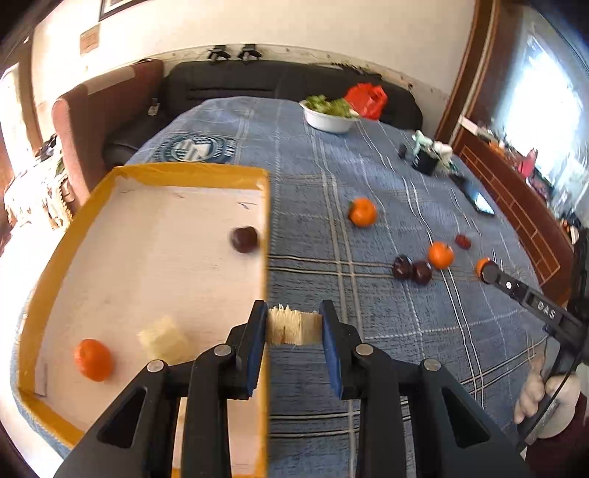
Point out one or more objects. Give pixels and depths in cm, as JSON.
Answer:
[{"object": "yellow-rimmed cardboard tray", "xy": [265, 228], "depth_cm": 21.2}, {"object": "blue plaid cloth", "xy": [368, 331], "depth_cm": 19.6}]

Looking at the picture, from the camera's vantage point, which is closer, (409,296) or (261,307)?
(261,307)

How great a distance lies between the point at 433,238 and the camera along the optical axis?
299mm

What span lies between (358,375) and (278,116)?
60.2cm

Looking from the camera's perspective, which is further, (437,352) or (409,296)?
(409,296)

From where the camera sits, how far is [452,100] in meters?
1.087

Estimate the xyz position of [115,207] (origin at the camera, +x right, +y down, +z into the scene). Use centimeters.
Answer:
(-24.0, -5.3, 23.2)

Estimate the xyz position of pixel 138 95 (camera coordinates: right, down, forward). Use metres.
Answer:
(-1.023, -1.005, 0.976)

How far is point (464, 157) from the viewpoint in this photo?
106.7cm

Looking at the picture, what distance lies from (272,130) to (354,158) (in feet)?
0.622

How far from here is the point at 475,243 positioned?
11.77 inches

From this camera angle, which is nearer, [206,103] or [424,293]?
[424,293]

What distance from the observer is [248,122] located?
0.460 metres

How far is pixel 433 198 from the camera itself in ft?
1.246

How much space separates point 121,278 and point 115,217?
0.328 feet

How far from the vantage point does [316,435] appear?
128 mm

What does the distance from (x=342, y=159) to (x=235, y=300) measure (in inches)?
12.55

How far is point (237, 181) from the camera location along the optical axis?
280 millimetres
